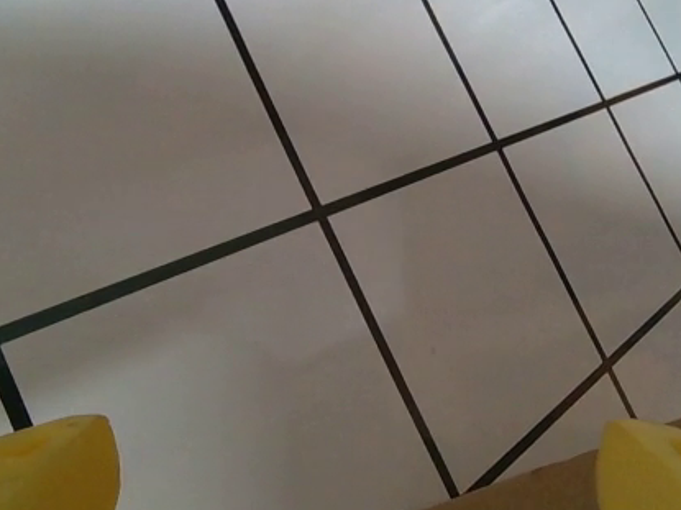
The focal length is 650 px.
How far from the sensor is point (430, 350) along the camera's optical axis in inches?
8.49

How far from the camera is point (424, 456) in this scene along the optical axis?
0.202 m

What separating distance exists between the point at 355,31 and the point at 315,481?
0.517 ft

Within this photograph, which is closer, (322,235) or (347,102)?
(322,235)

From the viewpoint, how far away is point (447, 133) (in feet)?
0.825

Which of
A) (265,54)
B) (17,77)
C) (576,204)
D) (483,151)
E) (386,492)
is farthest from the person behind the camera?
(576,204)

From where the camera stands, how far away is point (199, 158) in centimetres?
18.8

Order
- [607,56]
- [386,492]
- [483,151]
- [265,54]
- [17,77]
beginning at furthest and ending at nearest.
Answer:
[607,56]
[483,151]
[265,54]
[386,492]
[17,77]

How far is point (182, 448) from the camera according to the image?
0.533 feet

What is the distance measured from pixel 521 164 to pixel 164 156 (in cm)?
15.6

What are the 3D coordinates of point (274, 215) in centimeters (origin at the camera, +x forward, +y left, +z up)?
(19.7, 2.0, 1.2)

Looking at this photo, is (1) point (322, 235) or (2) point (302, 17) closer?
(1) point (322, 235)

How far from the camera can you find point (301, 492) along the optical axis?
17.6cm

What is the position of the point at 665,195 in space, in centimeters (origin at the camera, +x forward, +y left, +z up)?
(33.5, -17.0, 3.1)

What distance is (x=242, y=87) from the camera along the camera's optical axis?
0.668ft

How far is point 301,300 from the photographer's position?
193 mm

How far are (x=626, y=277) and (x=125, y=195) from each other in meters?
0.222

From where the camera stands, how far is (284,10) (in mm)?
223

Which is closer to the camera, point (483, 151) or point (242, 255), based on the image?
point (242, 255)

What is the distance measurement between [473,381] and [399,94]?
0.356 ft

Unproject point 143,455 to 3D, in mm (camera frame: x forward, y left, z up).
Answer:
(157, 47, -47)

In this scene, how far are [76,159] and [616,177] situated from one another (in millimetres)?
250

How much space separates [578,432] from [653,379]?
0.061 meters
